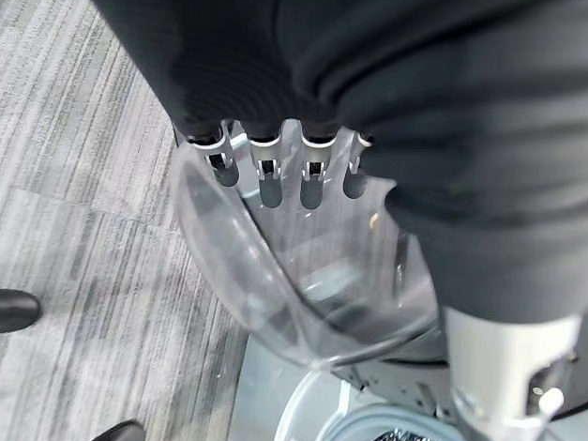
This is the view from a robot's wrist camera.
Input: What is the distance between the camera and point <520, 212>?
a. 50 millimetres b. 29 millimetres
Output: a. 50 millimetres
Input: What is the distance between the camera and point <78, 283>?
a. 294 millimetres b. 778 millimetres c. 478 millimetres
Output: c. 478 millimetres
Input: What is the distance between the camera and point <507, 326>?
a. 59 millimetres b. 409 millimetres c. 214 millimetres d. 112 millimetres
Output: a. 59 millimetres
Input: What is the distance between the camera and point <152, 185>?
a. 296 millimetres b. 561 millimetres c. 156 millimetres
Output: b. 561 millimetres
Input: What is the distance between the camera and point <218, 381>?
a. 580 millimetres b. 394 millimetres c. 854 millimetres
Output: a. 580 millimetres
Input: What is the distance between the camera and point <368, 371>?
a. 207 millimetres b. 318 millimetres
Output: b. 318 millimetres
